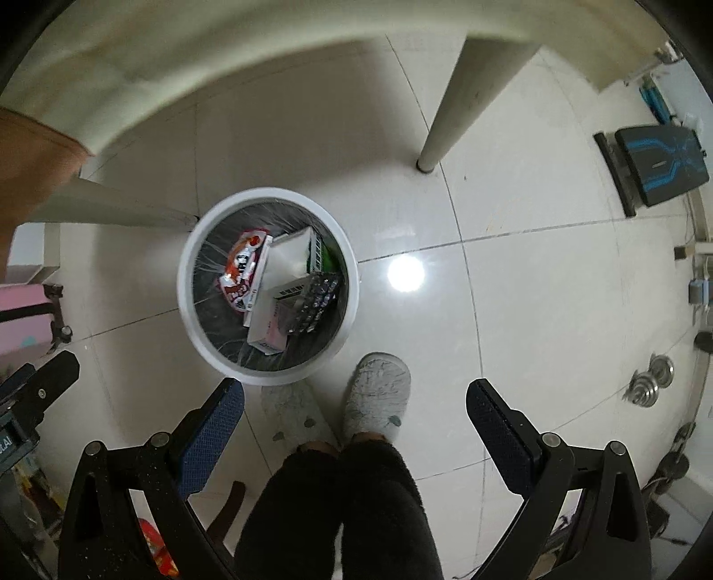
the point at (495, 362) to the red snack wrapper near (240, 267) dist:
567 millimeters
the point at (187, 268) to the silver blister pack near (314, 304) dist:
178 millimeters
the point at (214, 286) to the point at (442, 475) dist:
705 millimeters
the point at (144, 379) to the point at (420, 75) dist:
1108 millimeters
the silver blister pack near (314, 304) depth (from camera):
350 millimeters
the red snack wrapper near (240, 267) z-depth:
402 millimeters
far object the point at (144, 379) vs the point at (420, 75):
the point at (144, 379)
